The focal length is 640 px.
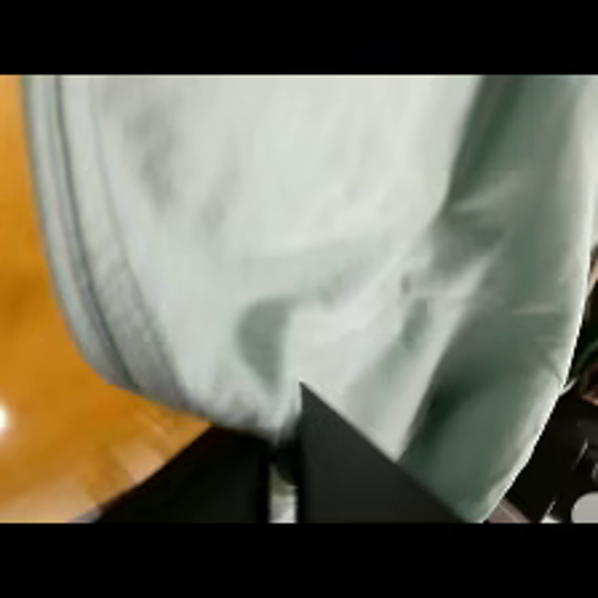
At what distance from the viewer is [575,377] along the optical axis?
32.58 inches

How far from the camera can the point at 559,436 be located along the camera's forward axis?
0.67 m

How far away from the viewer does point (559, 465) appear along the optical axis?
65.4 cm

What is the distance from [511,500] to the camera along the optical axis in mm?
680

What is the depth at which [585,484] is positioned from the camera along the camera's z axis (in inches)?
25.19

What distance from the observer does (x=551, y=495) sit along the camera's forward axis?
0.65 metres

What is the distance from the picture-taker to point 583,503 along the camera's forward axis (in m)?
0.64
